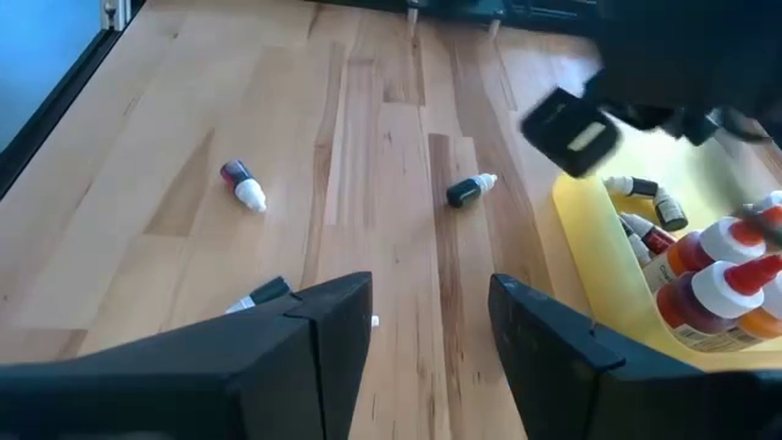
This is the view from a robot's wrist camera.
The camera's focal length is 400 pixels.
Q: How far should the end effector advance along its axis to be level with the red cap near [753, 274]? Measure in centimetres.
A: 7.9 cm
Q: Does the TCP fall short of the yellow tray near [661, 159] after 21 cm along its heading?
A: yes
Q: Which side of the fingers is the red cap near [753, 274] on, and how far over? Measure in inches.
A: right 6.6 in
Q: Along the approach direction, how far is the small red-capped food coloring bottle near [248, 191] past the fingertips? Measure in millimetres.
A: 188 mm
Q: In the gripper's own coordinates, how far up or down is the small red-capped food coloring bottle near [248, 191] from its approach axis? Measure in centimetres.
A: down 2.7 cm
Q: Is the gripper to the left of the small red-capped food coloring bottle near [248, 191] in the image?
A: no
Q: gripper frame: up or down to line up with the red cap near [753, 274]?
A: down
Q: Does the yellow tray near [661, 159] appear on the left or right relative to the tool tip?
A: right
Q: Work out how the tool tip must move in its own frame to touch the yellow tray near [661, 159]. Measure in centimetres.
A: right 26.1 cm, down 2.7 cm, forward 30.8 cm
